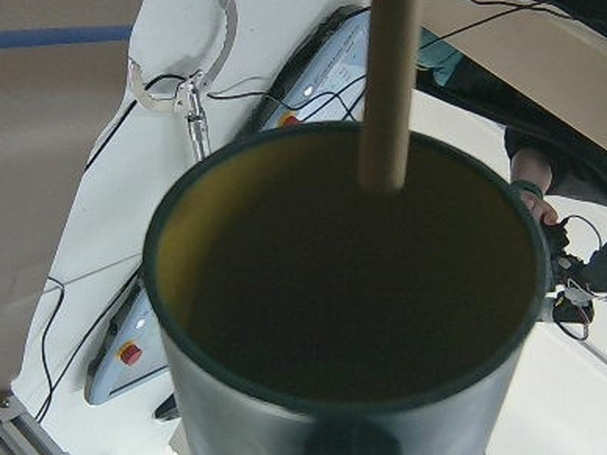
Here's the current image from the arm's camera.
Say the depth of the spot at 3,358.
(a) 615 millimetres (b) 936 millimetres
a

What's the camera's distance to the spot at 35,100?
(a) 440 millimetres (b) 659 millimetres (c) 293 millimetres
a

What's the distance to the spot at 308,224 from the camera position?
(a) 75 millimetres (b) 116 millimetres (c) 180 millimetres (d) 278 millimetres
c

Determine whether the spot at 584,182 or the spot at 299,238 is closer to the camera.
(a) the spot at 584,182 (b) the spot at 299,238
b

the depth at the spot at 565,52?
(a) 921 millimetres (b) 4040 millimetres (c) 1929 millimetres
a

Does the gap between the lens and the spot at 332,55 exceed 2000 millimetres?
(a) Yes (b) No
b

